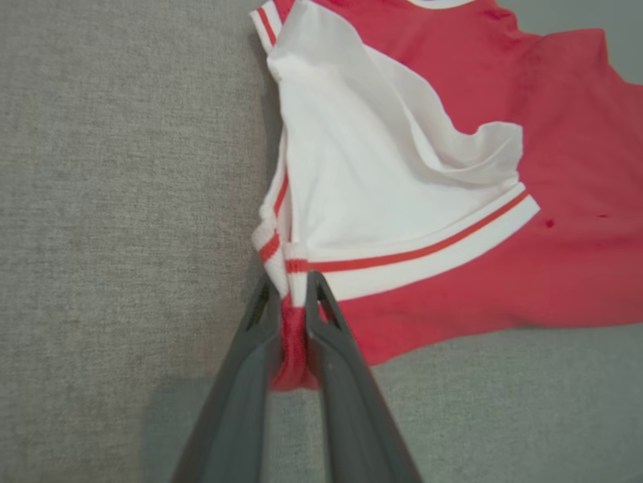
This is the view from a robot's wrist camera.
Compare the point at (x=642, y=392) with the garment @ (x=407, y=202): which one is closer to the camera? Answer in JSON.
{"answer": "garment @ (x=407, y=202)"}
Depth-wise, which is further back, the point at (x=143, y=99) or the point at (x=570, y=229)? Answer in JSON.
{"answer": "point at (x=570, y=229)"}
I'm wondering how far the garment @ (x=407, y=202) is from the point at (x=570, y=229). Answer in centimeters. Answer in JSON.
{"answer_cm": 11.2}
Tell me how far into the scene the point at (x=99, y=422) sits, measured from the camera. Answer in centimeters. Answer in JSON.
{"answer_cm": 10.2}
If I'm looking through this camera, how far away is the point at (x=311, y=50), in centimeters? Answer in JSON.
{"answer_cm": 15.6}
what depth is the point at (x=385, y=220) at
Answer in centimeters. Answer in JSON.
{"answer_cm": 15.3}
Estimate the true distance between the point at (x=641, y=338) and the point at (x=311, y=50). Answer in centimeters. Answer in JSON.
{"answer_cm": 27.6}
Estimate depth: the point at (x=641, y=338). Answer in centimeters. Answer in JSON.
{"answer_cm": 22.1}
